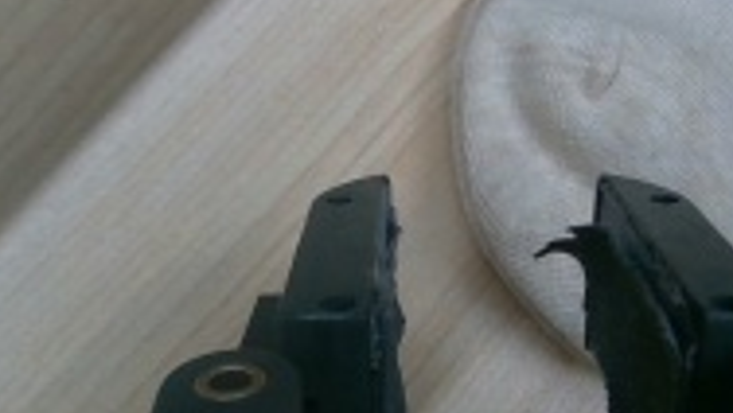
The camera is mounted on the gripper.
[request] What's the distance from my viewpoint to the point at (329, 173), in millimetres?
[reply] 142 millimetres
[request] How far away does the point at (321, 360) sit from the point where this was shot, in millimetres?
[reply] 77 millimetres
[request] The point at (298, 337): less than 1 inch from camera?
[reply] No
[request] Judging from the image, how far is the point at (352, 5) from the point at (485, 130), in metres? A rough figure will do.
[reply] 0.03 metres
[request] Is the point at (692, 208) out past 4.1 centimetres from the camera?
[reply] Yes
